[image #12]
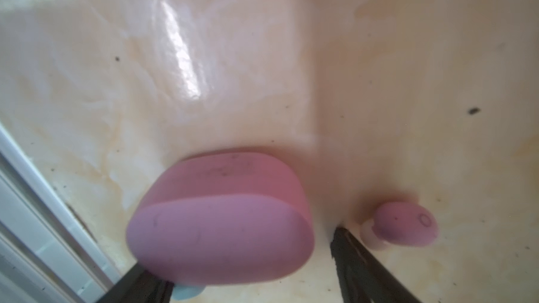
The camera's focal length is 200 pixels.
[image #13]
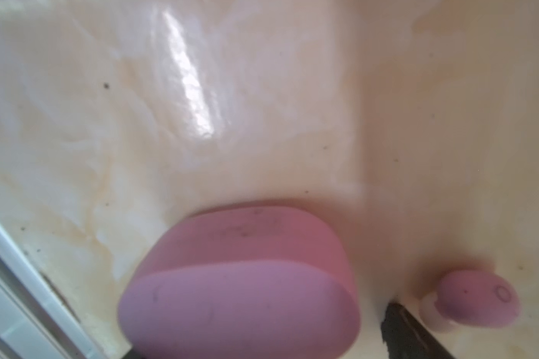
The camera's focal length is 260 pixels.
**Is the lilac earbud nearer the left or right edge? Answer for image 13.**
right

